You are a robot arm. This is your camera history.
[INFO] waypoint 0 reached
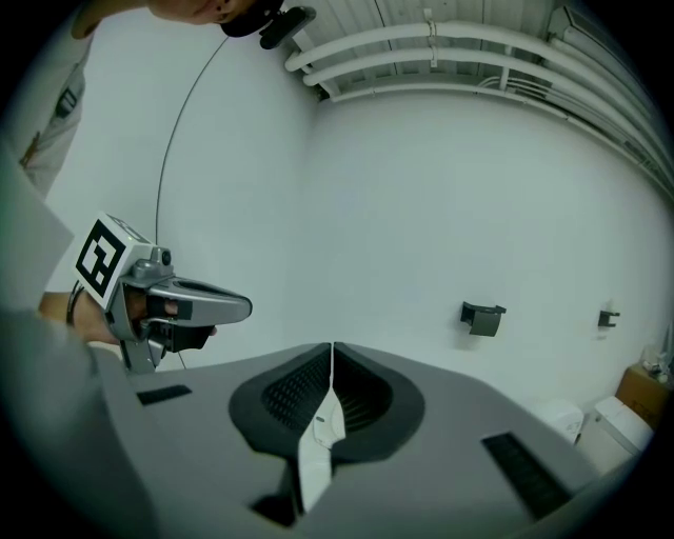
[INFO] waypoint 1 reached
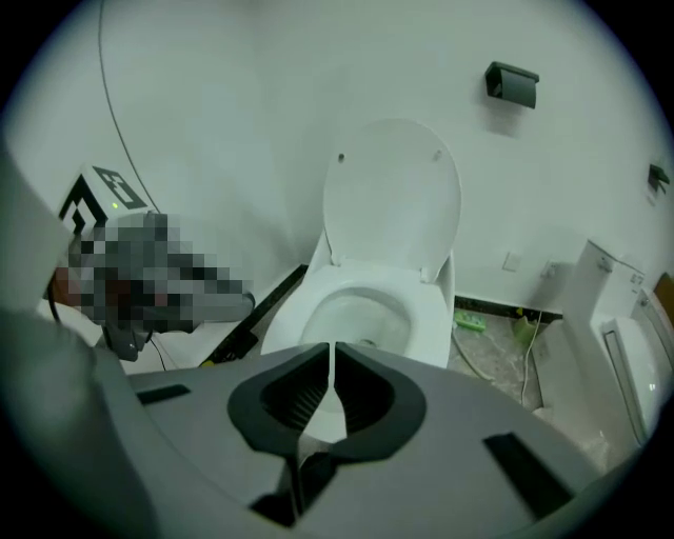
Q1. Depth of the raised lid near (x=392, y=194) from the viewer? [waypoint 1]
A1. 38.1 cm

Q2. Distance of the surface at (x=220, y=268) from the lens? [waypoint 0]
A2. 60.9 cm

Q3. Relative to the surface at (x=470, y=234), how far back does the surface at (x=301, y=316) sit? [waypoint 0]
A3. 36.8 cm

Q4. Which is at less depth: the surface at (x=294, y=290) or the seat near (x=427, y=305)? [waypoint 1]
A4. The seat near (x=427, y=305)

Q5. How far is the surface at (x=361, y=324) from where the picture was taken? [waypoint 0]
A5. 82.5 cm

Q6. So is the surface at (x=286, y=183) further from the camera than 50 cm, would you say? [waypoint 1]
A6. Yep

